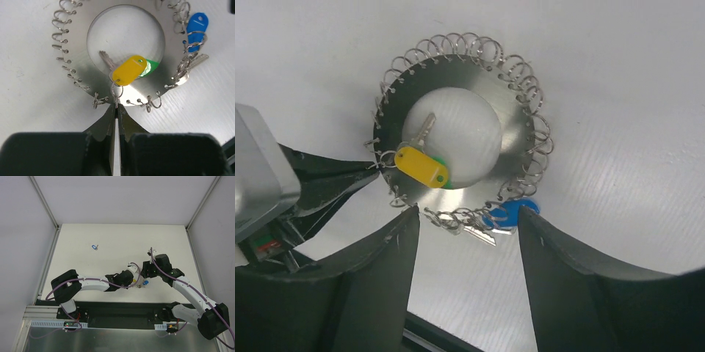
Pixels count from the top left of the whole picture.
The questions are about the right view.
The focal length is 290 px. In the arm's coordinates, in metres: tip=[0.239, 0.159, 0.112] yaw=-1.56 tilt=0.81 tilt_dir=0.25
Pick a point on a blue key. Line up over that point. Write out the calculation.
Blue key: at (510, 212)
Spot straight below the gripper: (501, 184)
Offset right in the picture: about 0.010 m
Offset up in the picture: about -0.026 m
Picture right, in the arm's axes = (cos(yaw), sin(yaw)) = (cos(-1.56), sin(-1.56)) = (0.011, -1.000)
Picture up, in the arm's axes = (-sin(yaw), cos(yaw)) = (1.000, 0.011)
Move = offset right * picture right + offset up * picture up = 0.010 * (0.011, -1.000) + (-0.026) * (1.000, 0.011) = (-0.026, -0.010) m
Goal = tip + move = (0.239, 0.159) + (-0.026, -0.010) = (0.213, 0.149) m
Distance to move = sqrt((-0.026)^2 + (-0.010)^2) = 0.028 m
Lined up already (within 0.02 m)? 0.028 >= 0.02, so no
